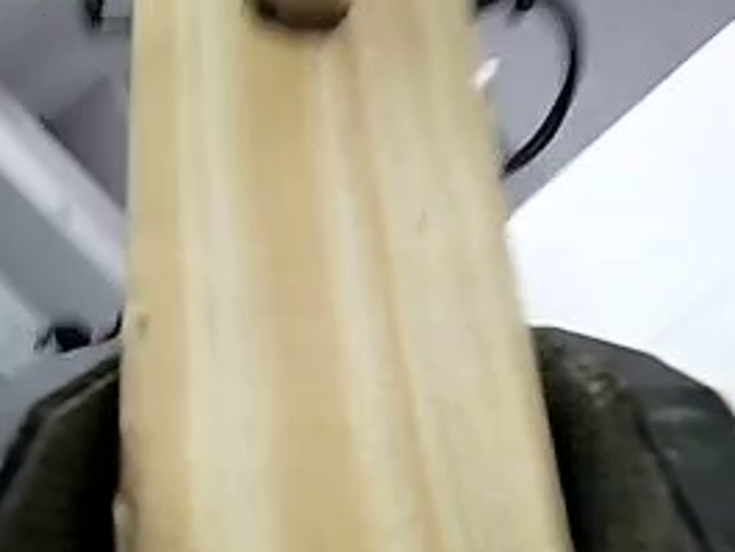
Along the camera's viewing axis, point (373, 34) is 3.8 inches out.
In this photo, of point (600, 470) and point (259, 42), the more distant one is point (259, 42).
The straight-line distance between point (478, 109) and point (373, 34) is 0.6 inches.
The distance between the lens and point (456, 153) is 3.6 inches.
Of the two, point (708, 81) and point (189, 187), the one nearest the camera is point (189, 187).
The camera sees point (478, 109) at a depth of 3.7 inches.
